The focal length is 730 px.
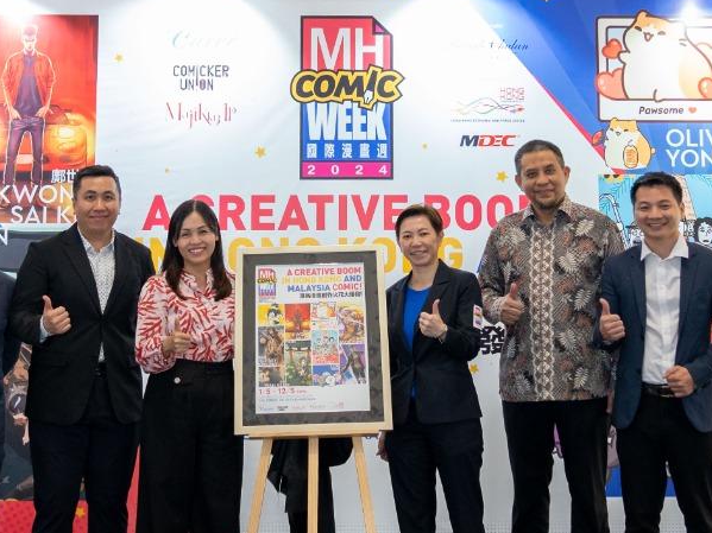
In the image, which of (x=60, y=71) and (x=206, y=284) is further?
(x=60, y=71)

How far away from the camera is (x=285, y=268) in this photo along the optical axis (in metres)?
2.67

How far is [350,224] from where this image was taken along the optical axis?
14.7 feet

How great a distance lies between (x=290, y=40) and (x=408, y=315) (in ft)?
8.24

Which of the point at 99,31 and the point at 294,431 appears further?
the point at 99,31

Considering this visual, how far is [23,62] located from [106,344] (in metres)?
2.53

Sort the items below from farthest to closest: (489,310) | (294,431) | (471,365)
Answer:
(471,365)
(489,310)
(294,431)

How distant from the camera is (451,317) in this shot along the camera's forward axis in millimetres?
2718

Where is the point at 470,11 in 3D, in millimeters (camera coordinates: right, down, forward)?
(704, -1583, 4700)

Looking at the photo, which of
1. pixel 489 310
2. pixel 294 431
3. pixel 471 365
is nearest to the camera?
pixel 294 431

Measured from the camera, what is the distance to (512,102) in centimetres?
465

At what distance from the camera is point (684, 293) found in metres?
2.79

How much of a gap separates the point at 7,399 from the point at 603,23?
14.1 ft

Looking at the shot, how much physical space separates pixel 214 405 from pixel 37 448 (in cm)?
74

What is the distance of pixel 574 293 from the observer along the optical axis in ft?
9.82

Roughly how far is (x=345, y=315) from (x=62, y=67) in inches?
115

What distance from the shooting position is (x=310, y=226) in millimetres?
4483

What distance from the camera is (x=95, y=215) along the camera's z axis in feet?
9.38

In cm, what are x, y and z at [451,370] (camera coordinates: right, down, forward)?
(35, 39, 270)

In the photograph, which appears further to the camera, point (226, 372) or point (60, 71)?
point (60, 71)

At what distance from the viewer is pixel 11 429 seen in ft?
13.7

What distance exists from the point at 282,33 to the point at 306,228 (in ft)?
4.06

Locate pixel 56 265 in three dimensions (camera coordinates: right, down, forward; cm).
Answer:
(-117, 0, 281)
